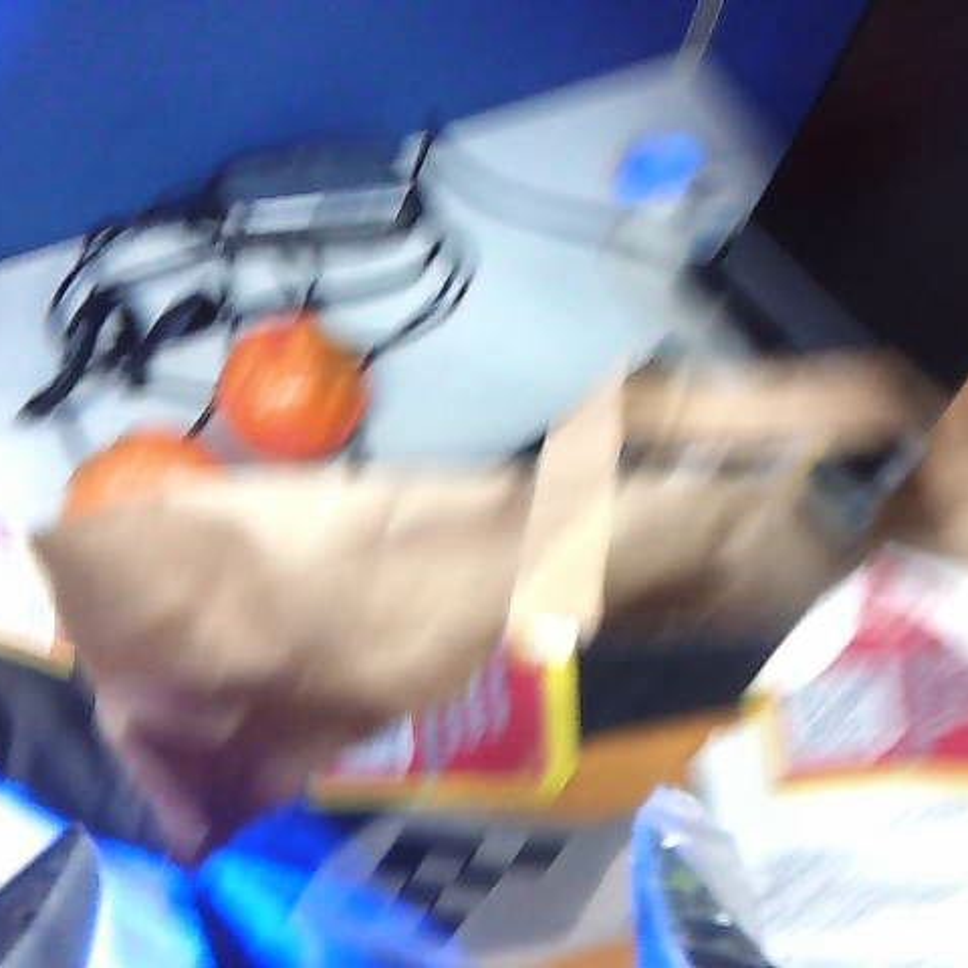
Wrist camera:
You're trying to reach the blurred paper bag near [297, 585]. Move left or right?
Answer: Left
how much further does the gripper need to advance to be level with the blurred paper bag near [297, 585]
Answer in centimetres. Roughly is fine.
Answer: 13 centimetres
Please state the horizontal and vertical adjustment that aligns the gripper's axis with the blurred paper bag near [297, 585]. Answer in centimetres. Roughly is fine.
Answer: 3 centimetres to the left, then 7 centimetres down
